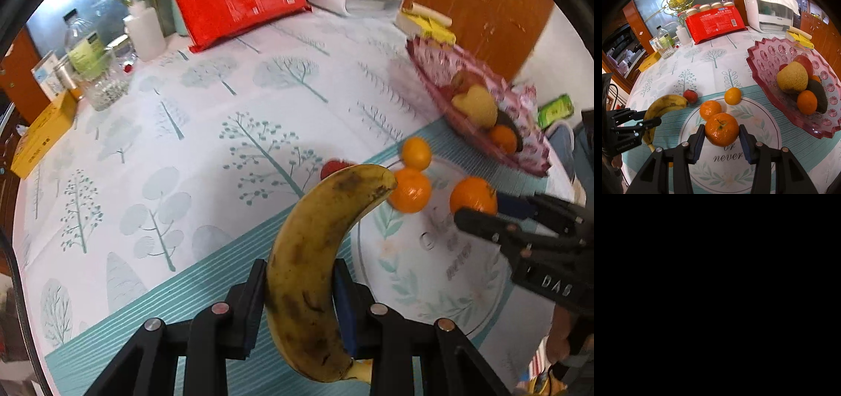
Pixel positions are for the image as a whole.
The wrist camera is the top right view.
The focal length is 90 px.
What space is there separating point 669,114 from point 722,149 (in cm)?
15.5

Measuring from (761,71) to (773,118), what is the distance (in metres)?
0.092

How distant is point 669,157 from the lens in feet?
0.202

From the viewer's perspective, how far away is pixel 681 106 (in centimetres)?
14.7

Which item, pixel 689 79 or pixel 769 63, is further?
pixel 689 79

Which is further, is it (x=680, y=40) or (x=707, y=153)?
(x=680, y=40)

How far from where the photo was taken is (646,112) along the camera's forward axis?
0.138 metres

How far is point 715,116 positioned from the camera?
0.365 ft

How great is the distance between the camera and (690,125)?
181mm

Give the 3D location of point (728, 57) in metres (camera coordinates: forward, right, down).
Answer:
(0.266, 0.022, -0.146)

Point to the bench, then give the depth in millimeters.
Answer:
(706, 62), 272 millimeters

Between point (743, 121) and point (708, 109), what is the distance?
6.8 cm

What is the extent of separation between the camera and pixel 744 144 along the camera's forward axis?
0.284ft

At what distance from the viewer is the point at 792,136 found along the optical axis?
0.416 feet

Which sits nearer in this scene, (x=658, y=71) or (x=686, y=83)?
(x=686, y=83)

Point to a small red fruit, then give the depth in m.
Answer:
(690,96), 0.185 m

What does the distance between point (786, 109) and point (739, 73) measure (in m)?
0.159

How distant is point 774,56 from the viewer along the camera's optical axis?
0.191m

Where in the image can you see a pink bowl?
[766, 59]

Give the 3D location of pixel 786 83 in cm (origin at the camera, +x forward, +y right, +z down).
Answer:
(13.0, 11.4, -3.3)
